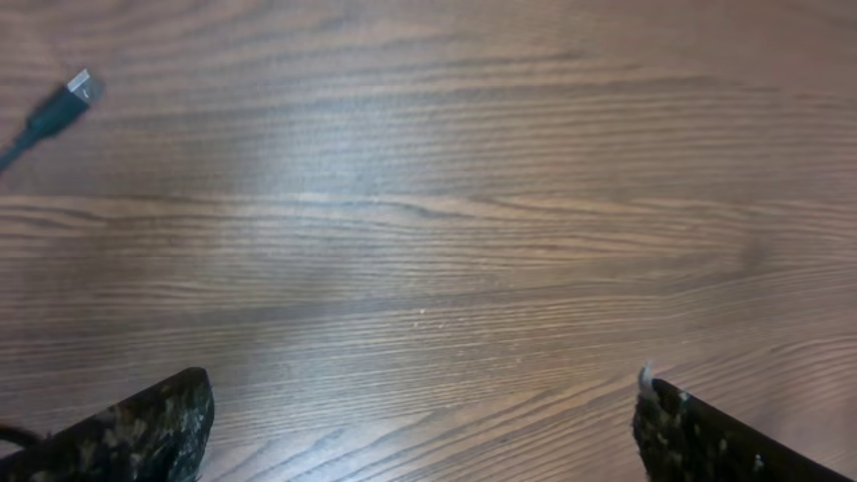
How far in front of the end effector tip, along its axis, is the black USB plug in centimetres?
Approximately 16.5 centimeters.
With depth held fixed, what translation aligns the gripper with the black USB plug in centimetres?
Left 19.1 centimeters, then up 3.7 centimeters.
